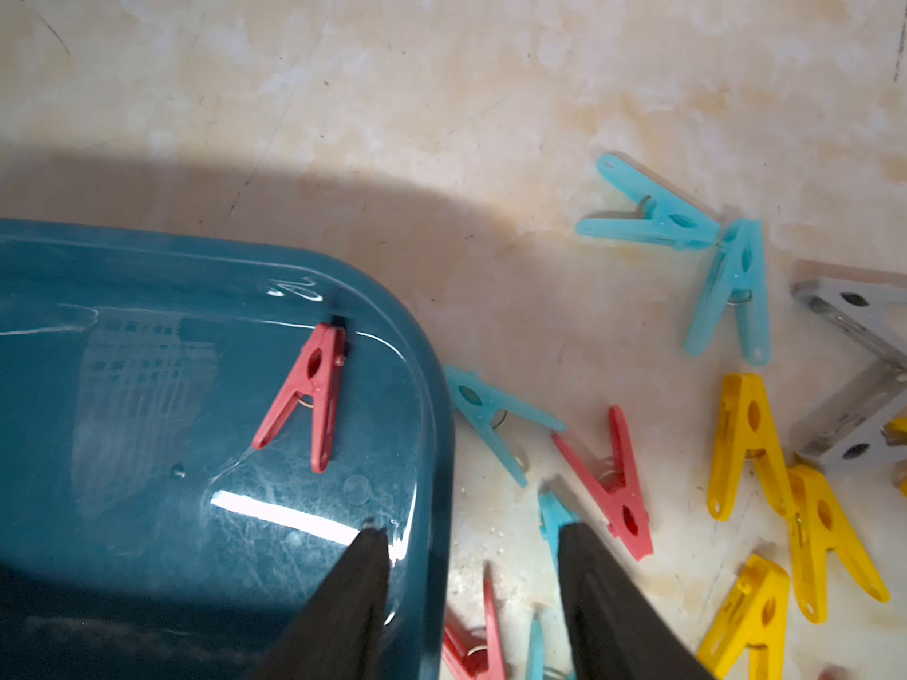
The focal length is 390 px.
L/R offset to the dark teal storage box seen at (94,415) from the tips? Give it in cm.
16.8 cm to the left
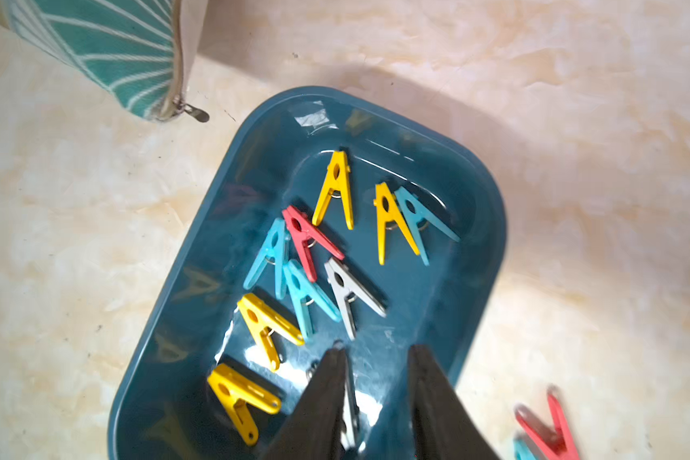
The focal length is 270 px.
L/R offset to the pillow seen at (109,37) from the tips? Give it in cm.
13.0 cm to the left
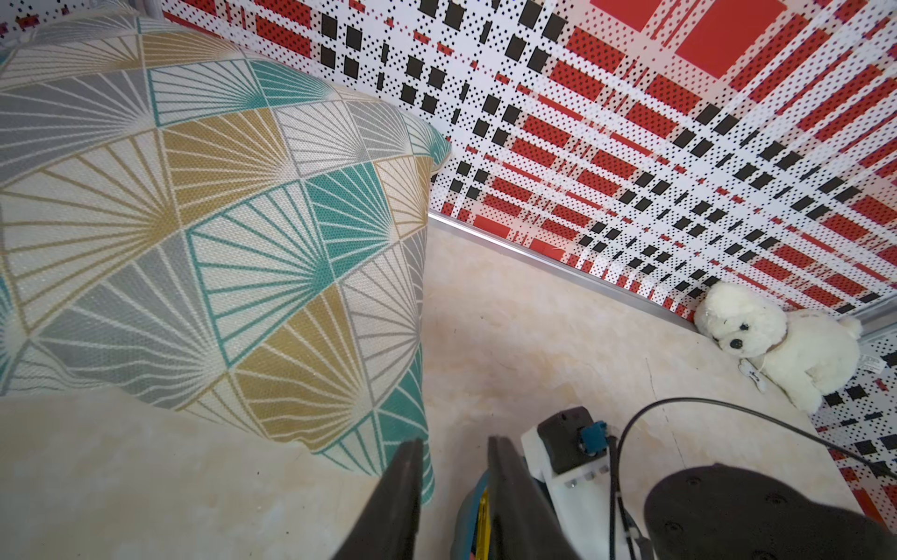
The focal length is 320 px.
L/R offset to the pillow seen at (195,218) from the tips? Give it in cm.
14.3 cm to the left
